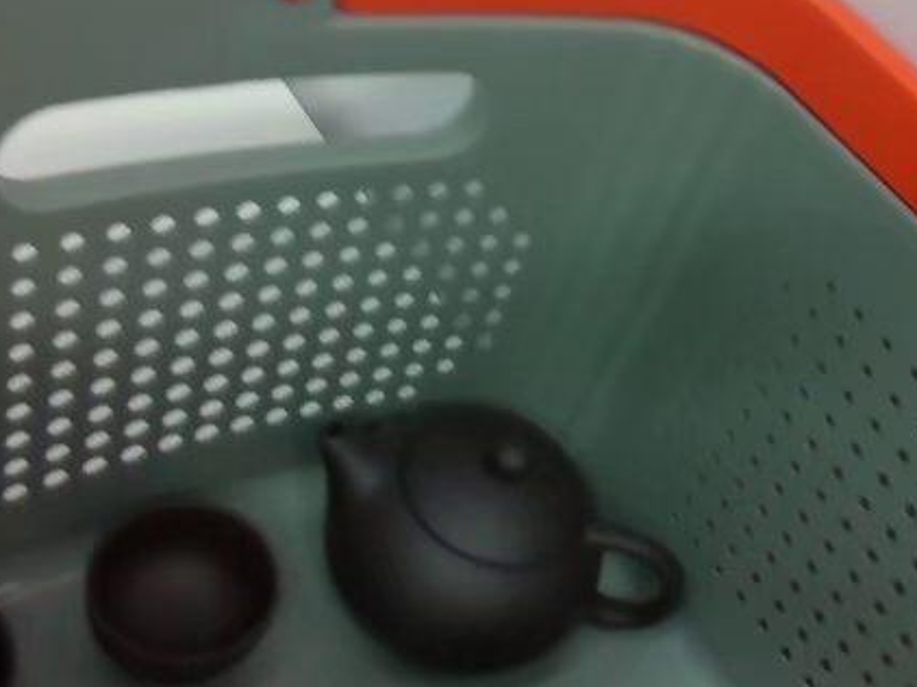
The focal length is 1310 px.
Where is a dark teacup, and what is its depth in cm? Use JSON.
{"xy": [183, 583], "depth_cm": 35.6}
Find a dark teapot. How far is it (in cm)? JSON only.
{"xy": [461, 542], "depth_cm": 35.0}
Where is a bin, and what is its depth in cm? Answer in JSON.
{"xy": [861, 468], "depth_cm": 34.0}
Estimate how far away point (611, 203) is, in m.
0.367
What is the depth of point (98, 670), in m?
0.340
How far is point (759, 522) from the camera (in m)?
0.374
